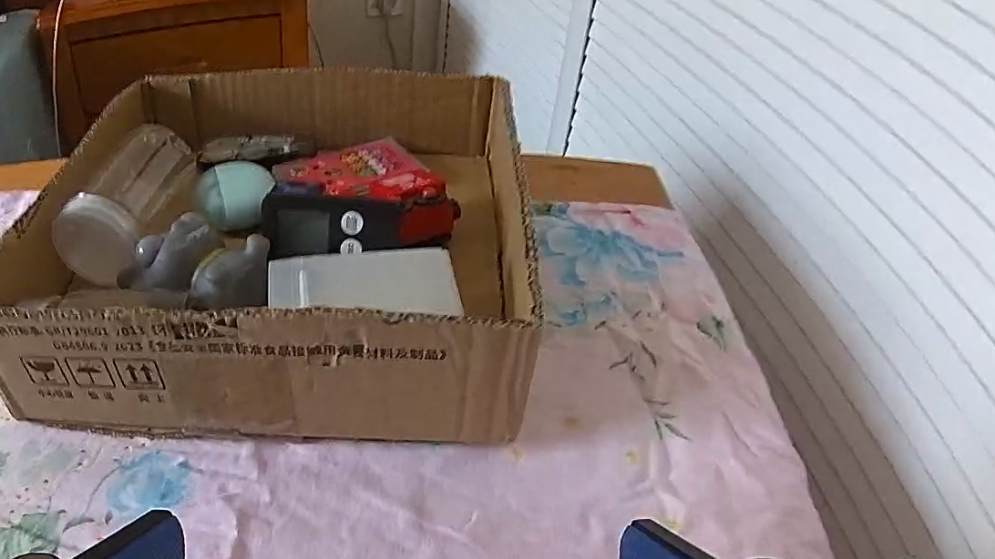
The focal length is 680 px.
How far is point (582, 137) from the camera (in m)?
0.79
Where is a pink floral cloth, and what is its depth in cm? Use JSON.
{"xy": [390, 542], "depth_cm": 27.2}
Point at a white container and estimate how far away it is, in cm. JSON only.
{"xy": [363, 280], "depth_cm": 29.5}
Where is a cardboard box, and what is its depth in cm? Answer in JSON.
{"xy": [264, 367], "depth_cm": 26.5}
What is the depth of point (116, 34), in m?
0.98
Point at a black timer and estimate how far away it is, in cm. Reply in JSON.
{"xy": [328, 226], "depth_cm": 32.7}
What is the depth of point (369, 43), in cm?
147.8
